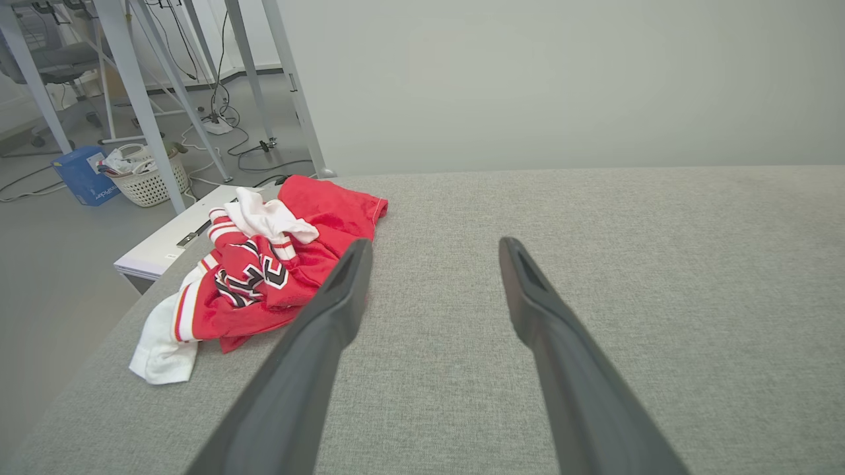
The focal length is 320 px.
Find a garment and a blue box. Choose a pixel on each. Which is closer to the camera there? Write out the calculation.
Garment: at (262, 272), depth ≈ 25.7 cm
Blue box: at (92, 187), depth ≈ 118.6 cm
Compare the depths: 25.7 < 118.6
Closer to the camera: garment
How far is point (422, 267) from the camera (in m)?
0.301
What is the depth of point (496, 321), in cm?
24.9
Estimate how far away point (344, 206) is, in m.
0.331
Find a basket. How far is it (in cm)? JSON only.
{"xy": [142, 187], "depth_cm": 112.1}
